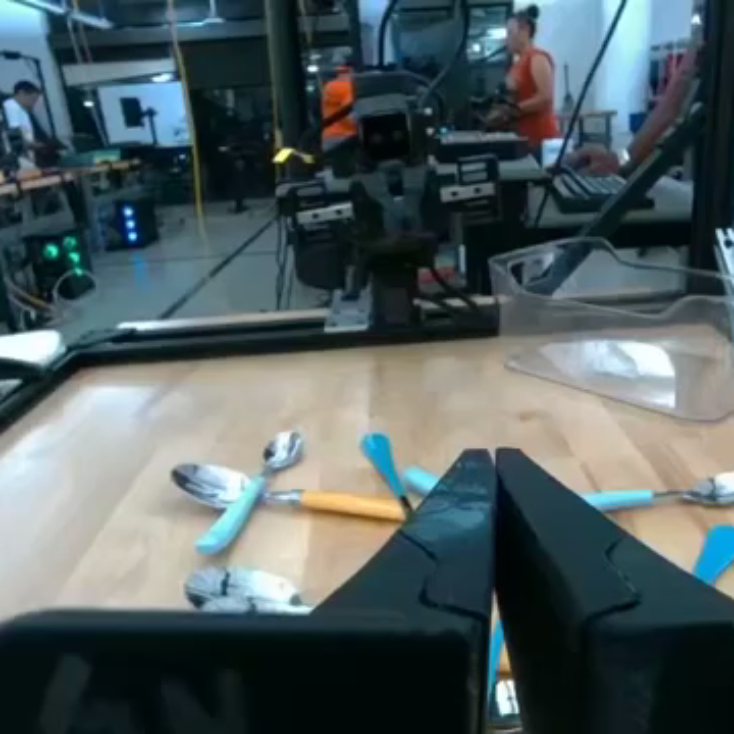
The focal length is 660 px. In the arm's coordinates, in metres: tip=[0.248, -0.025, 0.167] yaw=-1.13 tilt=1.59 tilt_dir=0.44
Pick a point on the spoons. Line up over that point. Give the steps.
Spoons: at (380, 506)
Where the gripper would land: below the image
Gap right in the image: about -0.054 m
Gap up in the image: about 0.283 m
Image right, in the arm's axes = (cos(yaw), sin(yaw)) = (cos(-1.13), sin(-1.13)) = (0.427, -0.904)
Image up, in the arm's axes = (-sin(yaw), cos(yaw)) = (0.904, 0.427)
Move = gap right * image right + gap up * image up = -0.054 * (0.427, -0.904) + 0.283 * (0.904, 0.427) = (0.233, 0.170) m
Goal = tip + move = (0.248, -0.025) + (0.233, 0.170) = (0.481, 0.145) m
Distance to move = sqrt(0.233^2 + 0.170^2) = 0.288 m
Already lined up (within 0.02 m)? 0.288 >= 0.02, so no
